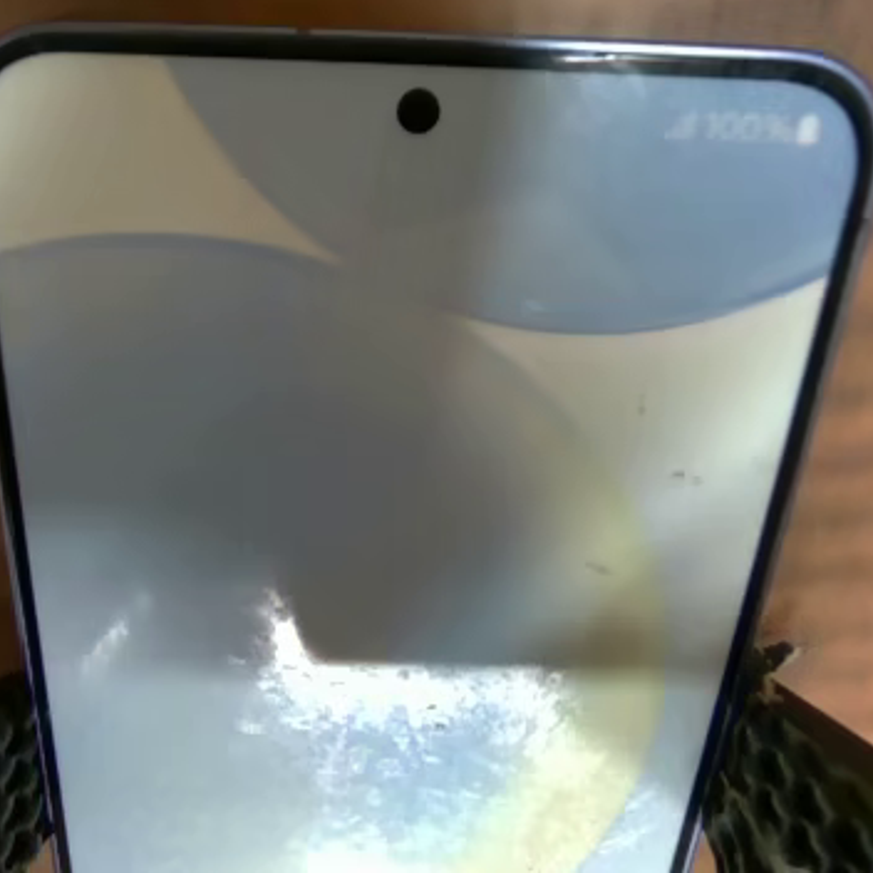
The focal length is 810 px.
Query: For a student exercise: find the displacement, in the gripper frame, from the fingertips to the phone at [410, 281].
Options: right: 0.2 inches, down: 2.1 inches and back: 0.3 inches | right: 0.2 inches, up: 2.1 inches and back: 0.3 inches
Result: right: 0.2 inches, up: 2.1 inches and back: 0.3 inches
